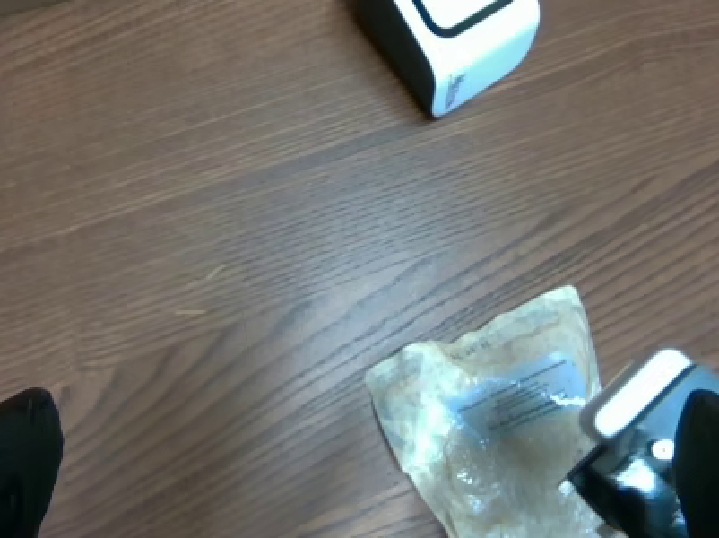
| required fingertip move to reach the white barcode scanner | right by 5.3 cm, then up by 3.4 cm, then forward by 30.3 cm |
